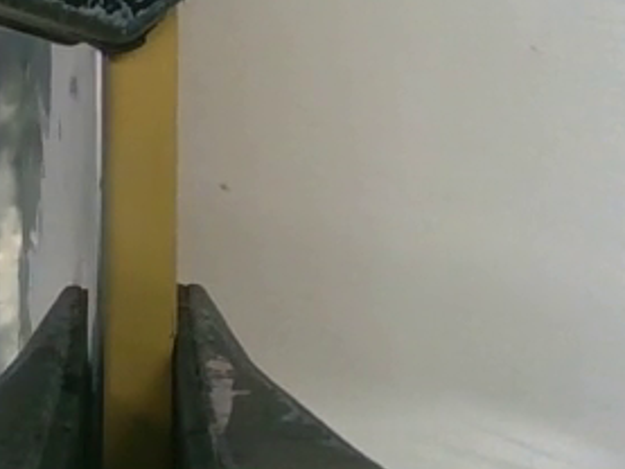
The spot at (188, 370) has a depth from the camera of 4.2 in.
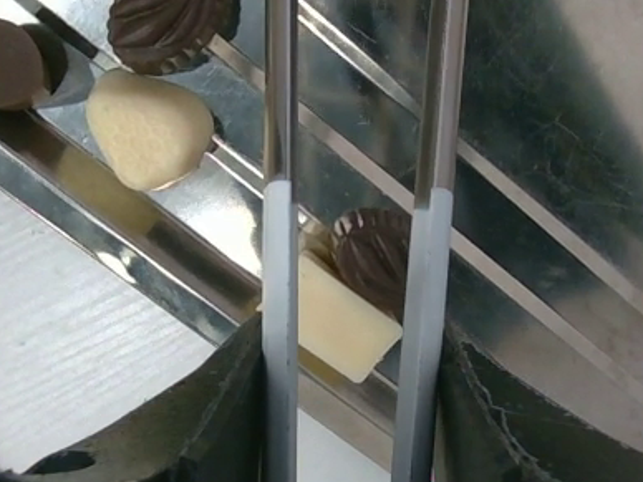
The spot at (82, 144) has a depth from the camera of 7.9 in.
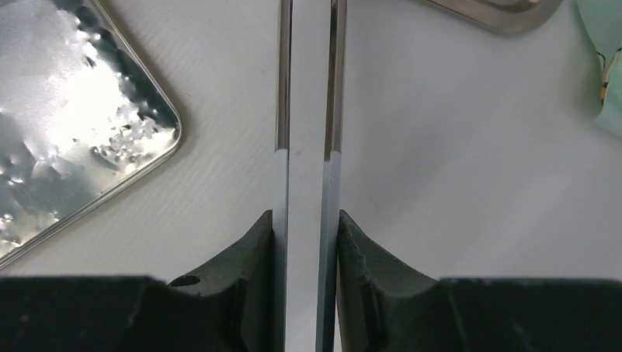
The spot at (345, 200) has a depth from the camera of 8.9 in.
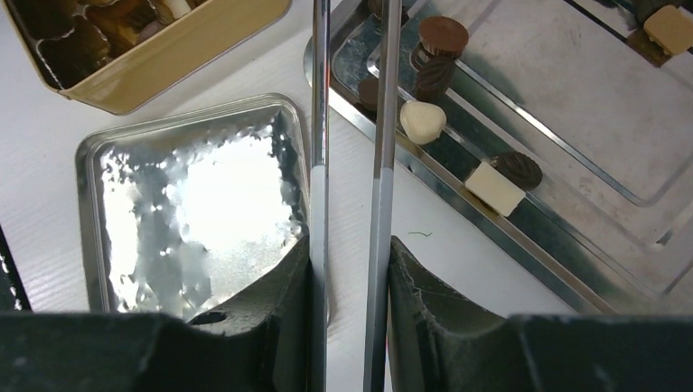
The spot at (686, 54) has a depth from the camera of 10.5 in.
